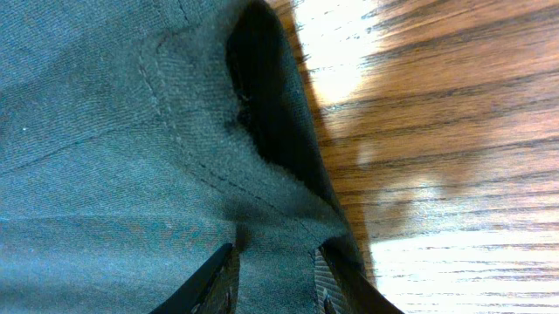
Of pixel (402, 260) and pixel (69, 221), the one sitting further away is pixel (69, 221).
Of pixel (65, 240) and pixel (313, 140), the one sitting further away is pixel (65, 240).
The actual distance between pixel (69, 221) and pixel (152, 155) is close to 62 mm.
Relative to the camera, pixel (49, 26) sits at a depth of 80 mm.
The image puts pixel (250, 107) at a depth of 75 mm.
Pixel (152, 155) sits 85 mm from the camera.
